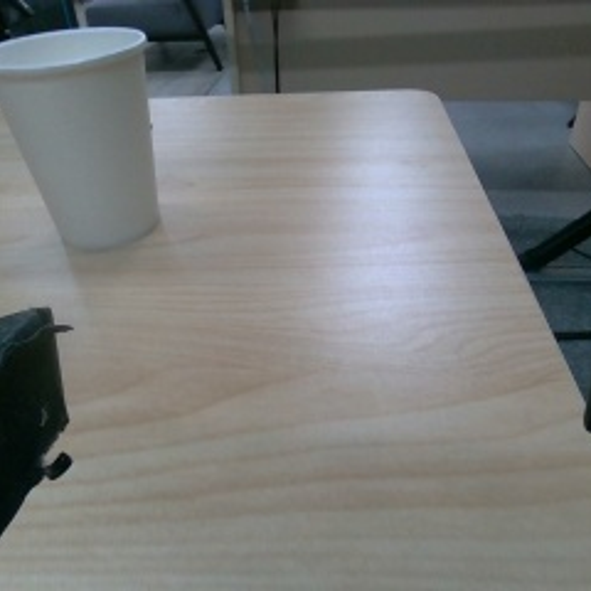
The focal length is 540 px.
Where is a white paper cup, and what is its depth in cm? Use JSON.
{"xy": [65, 75], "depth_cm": 21.2}
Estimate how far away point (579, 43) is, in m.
1.39
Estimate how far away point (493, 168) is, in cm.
190.7
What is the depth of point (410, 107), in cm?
42.3
